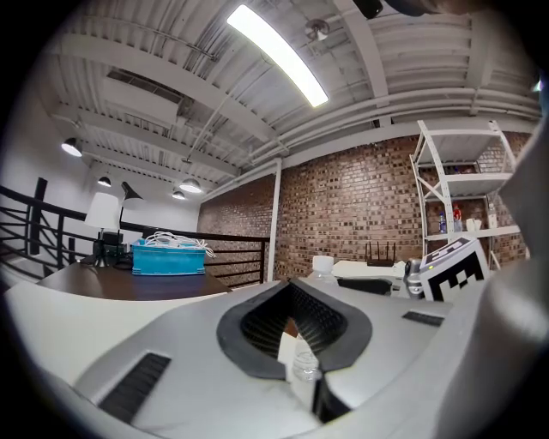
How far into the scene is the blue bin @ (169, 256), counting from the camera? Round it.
~0.5 metres
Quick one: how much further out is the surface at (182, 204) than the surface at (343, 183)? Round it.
~2.4 metres
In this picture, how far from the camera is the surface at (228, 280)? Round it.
~2.4 metres
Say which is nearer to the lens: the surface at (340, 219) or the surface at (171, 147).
the surface at (340, 219)
